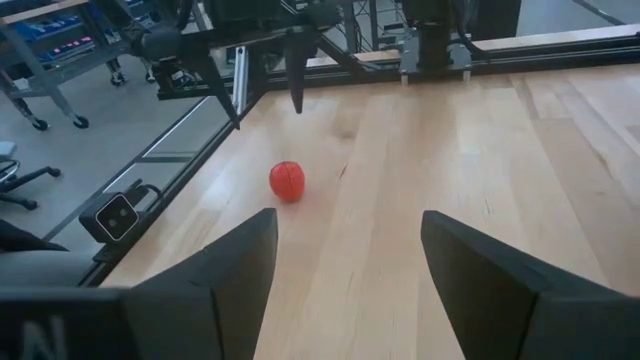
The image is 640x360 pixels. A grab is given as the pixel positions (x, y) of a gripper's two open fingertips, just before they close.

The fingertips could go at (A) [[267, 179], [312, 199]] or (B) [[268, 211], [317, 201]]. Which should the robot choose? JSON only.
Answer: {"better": "A", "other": "misses"}

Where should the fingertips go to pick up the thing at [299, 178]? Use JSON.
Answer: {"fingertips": [[261, 195], [318, 180]]}

